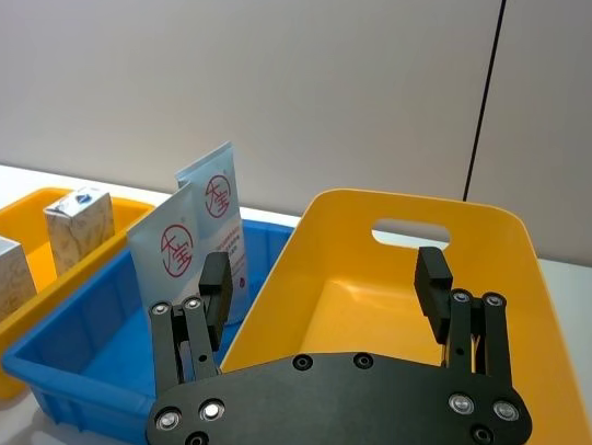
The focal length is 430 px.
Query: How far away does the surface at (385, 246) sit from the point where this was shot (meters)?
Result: ~0.421 meters.
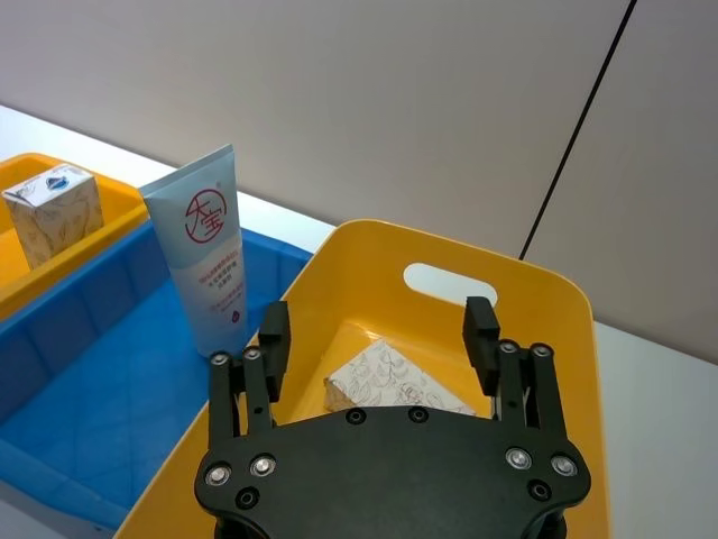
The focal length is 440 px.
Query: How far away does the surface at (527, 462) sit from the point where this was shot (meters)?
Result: ~0.108 meters.
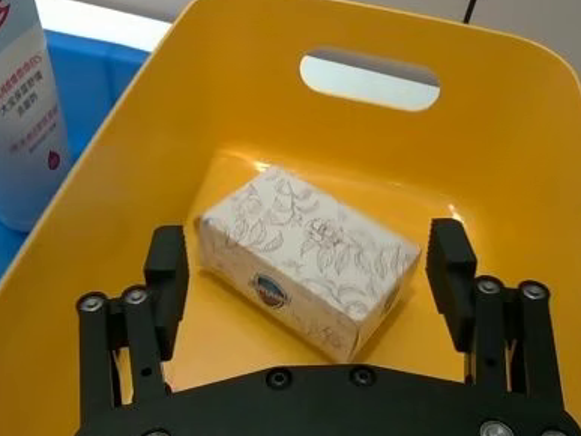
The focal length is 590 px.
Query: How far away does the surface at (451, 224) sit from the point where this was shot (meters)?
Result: ~0.177 meters.
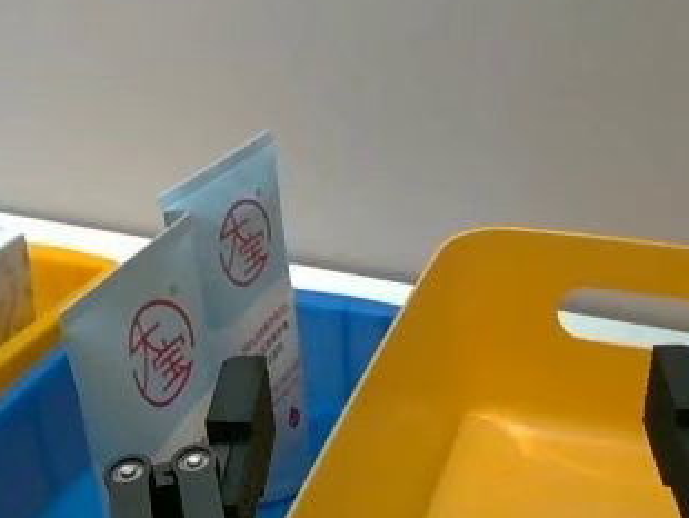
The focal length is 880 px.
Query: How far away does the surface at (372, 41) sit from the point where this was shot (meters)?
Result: ~0.521 meters.
